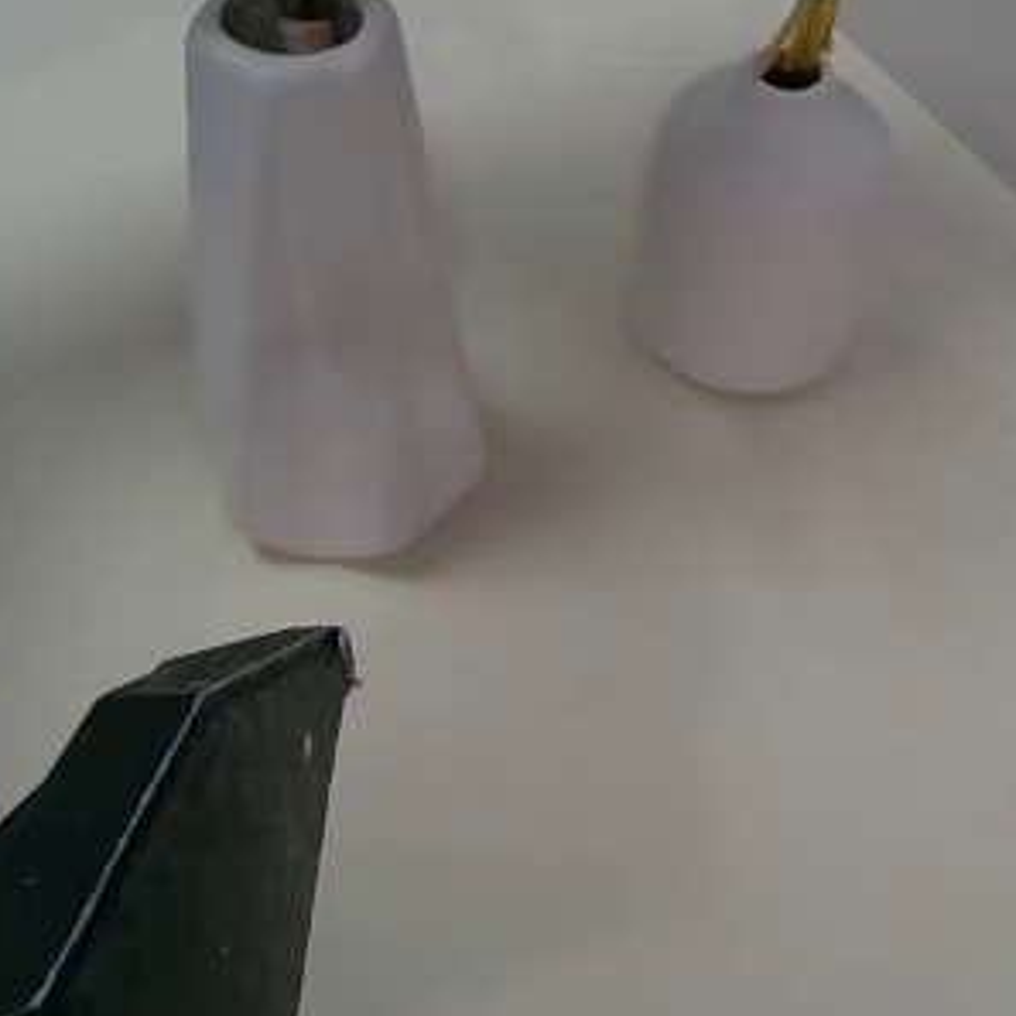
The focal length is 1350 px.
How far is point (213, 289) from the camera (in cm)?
28.2
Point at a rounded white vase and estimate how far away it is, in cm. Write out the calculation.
Location: (340, 408)
Edges: (194, 284), (452, 247)
Apparent size = sqrt((452 - 194)^2 + (284 - 247)^2) = 261 px
Real size: about 5.8 cm
Distance = focal length * real size / apparent size = 1350 * 5.8 / 261 = 30.0 cm
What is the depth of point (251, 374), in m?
0.294
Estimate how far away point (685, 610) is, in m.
0.355
